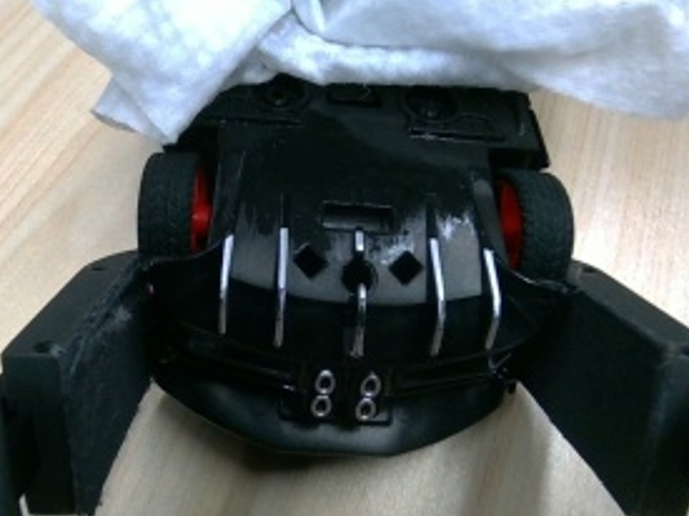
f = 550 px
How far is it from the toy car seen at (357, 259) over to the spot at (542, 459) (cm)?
6.0 cm or so.

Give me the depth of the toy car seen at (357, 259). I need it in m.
0.072 m.

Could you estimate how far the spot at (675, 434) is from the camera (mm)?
68 mm, roughly.

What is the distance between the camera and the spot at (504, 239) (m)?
About 0.084 m from the camera.

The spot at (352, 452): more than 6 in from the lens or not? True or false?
false

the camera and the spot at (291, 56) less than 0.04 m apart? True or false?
false

